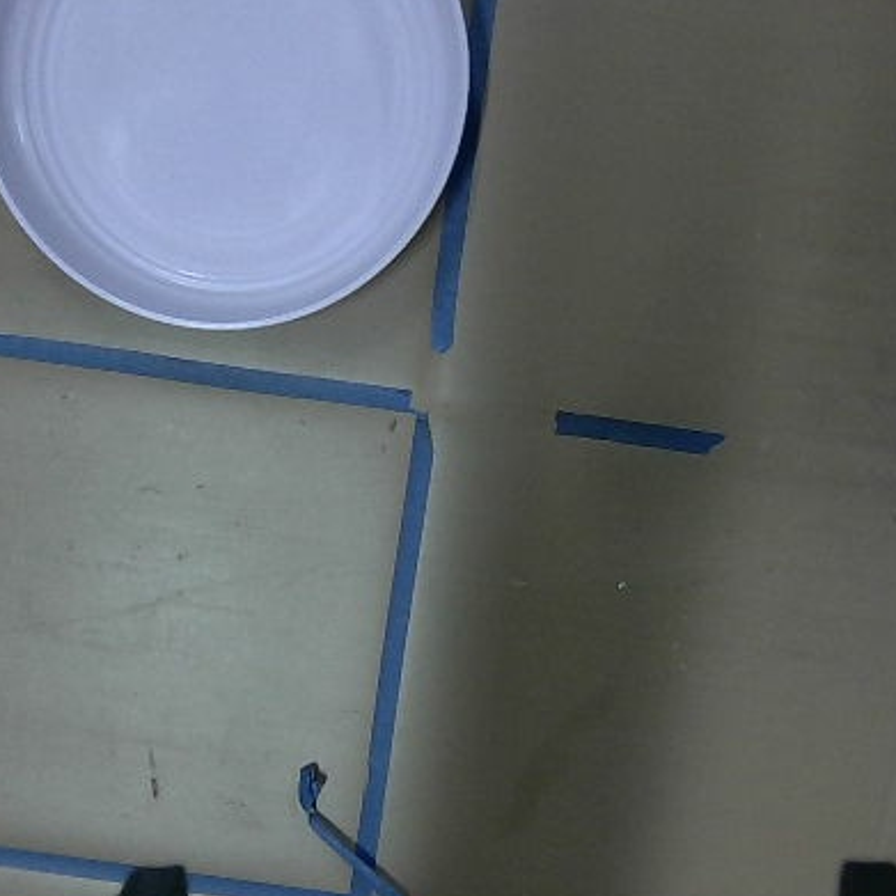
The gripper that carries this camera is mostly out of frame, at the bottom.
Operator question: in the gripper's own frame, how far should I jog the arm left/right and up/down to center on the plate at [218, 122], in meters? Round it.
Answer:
Left: 0.10 meters / up: 0.18 meters
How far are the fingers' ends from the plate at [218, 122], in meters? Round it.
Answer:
Approximately 0.37 meters
